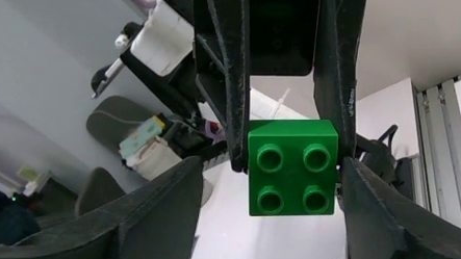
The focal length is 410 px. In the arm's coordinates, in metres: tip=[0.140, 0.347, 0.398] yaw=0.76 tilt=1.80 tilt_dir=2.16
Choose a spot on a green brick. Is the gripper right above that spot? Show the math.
Green brick: at (292, 153)
Going straight down, the gripper lands at: (270, 166)
Gap right in the image ≈ 0.011 m
Gap up in the image ≈ -0.004 m
Image right, in the arm's axes = (cos(yaw), sin(yaw)) = (cos(0.76), sin(0.76)) = (0.725, 0.689)
Image up, in the arm's axes = (-sin(yaw), cos(yaw)) = (-0.689, 0.725)
Move = gap right * image right + gap up * image up = 0.011 * (0.725, 0.689) + (-0.004) * (-0.689, 0.725) = (0.011, 0.005) m
Target = tip + move = (0.140, 0.347) + (0.011, 0.005) = (0.151, 0.352) m
Length of the move = sqrt(0.011^2 + 0.005^2) = 0.012 m
Lined up (within 0.02 m)? 0.012 < 0.02, so yes
